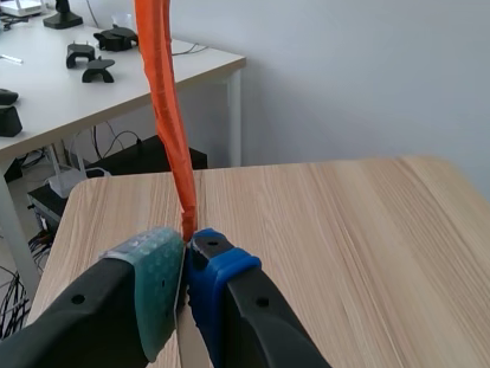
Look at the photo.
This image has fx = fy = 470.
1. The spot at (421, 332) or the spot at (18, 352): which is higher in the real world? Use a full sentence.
Of the spot at (421, 332) and the spot at (18, 352), the spot at (18, 352) is higher.
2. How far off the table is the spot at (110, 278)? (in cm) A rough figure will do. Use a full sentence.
The spot at (110, 278) is 31 cm above the table.
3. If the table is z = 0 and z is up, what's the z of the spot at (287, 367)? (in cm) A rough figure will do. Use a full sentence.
Relative to the table, the height of the spot at (287, 367) is 32 cm.
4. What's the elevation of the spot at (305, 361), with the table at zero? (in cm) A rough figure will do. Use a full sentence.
The spot at (305, 361) is 31 cm above the table.
